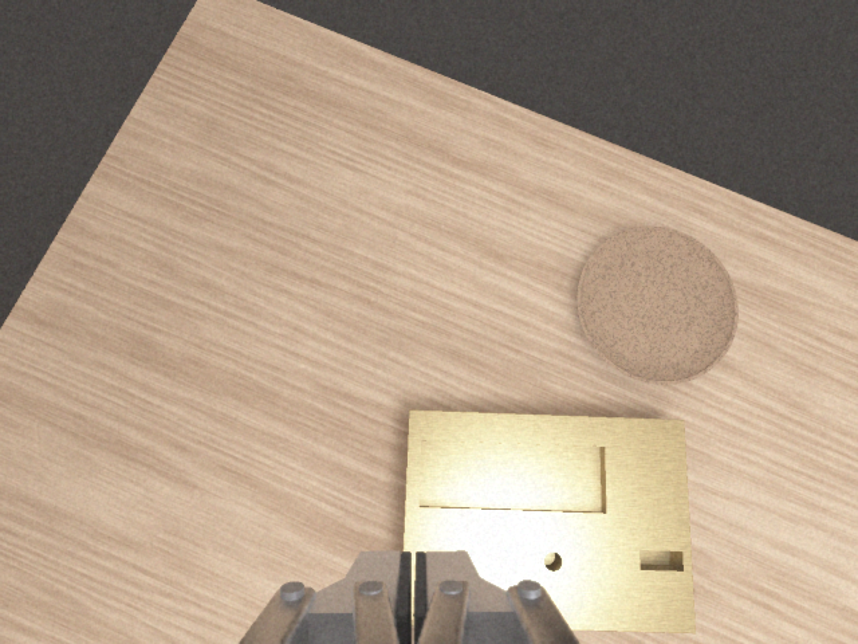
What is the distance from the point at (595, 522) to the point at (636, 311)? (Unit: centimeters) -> 18 centimeters
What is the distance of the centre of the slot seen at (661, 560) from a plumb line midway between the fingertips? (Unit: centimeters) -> 18 centimeters
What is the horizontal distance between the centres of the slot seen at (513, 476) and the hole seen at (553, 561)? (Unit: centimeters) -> 6 centimeters
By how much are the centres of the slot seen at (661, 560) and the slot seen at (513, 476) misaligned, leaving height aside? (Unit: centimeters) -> 12 centimeters
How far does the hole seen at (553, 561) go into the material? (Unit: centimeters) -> 2 centimeters
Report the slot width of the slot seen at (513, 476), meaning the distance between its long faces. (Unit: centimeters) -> 5 centimeters
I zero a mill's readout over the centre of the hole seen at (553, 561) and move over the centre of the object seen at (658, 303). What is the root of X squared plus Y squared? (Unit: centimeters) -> 22 centimeters
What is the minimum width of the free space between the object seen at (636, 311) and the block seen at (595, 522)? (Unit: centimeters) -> 3 centimeters
